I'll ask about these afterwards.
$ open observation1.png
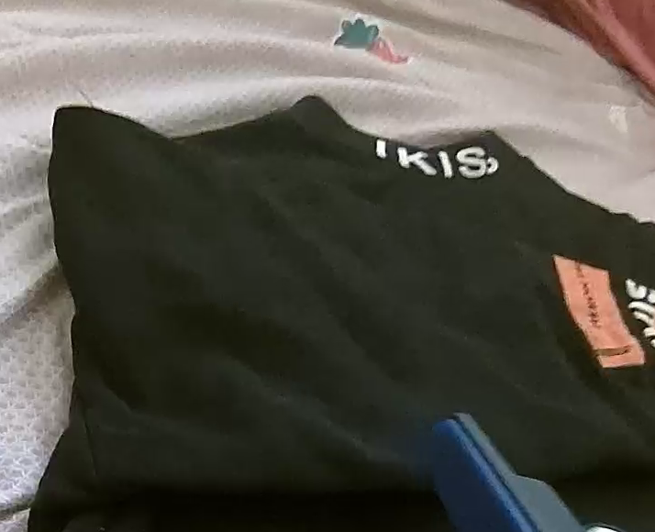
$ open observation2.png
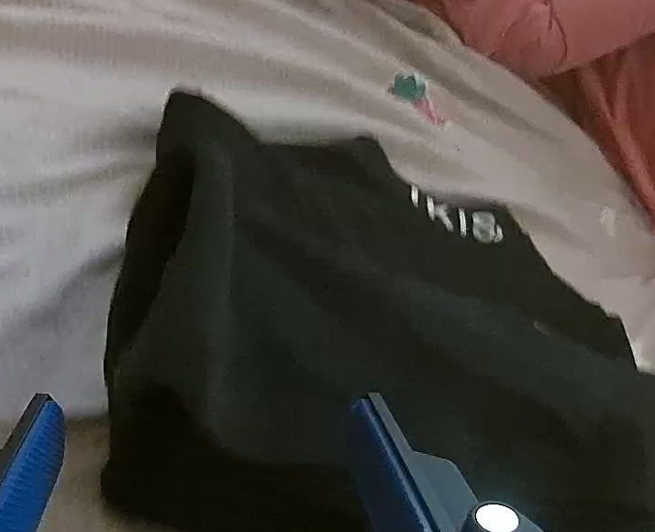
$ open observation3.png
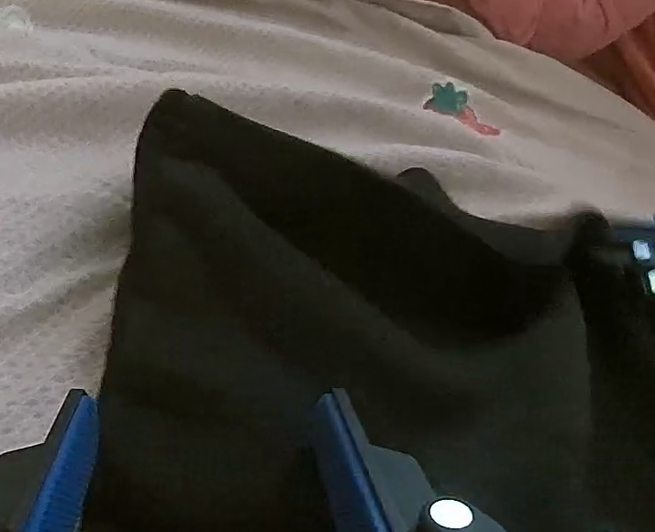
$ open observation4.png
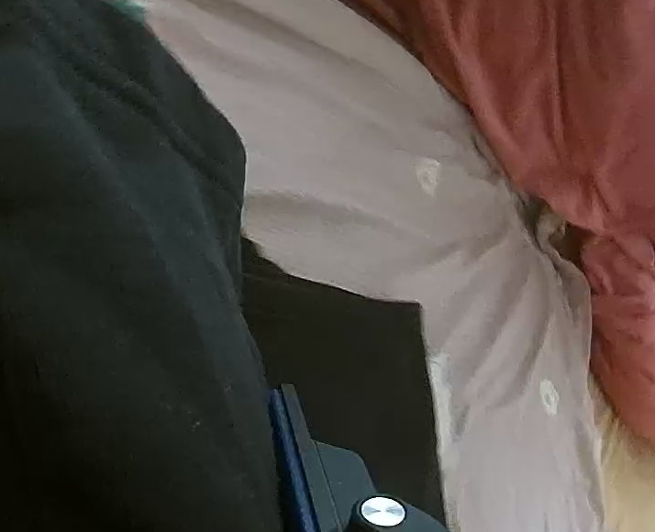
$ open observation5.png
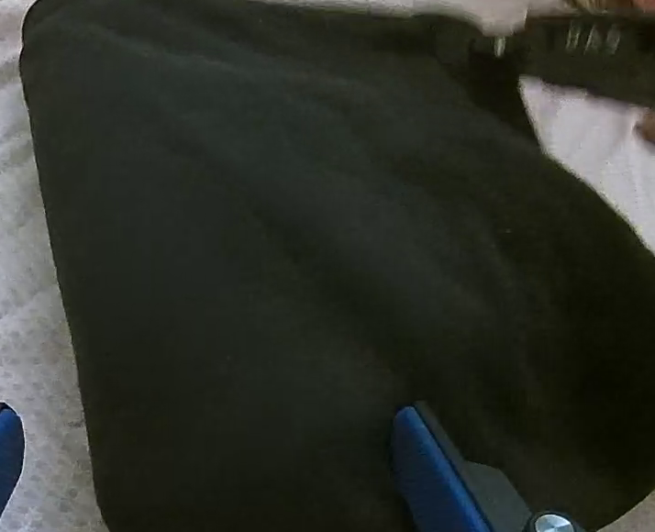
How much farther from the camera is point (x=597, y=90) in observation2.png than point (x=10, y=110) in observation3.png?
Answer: 43.4 cm
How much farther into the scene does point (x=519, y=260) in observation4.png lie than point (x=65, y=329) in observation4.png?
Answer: 50.9 cm
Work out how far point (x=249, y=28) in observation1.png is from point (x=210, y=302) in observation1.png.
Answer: 25.8 cm
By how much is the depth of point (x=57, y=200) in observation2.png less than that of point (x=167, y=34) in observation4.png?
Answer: 11.4 cm
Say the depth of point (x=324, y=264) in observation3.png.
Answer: 18.5 cm
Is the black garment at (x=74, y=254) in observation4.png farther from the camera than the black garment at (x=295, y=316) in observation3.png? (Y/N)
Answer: N
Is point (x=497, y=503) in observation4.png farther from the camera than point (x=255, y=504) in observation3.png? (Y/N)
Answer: Y
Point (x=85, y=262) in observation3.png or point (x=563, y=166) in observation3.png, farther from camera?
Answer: Point (x=563, y=166) in observation3.png
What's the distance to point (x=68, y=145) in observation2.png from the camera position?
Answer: 23.1 cm
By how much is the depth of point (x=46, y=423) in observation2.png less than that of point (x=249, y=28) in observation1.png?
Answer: 26.6 cm
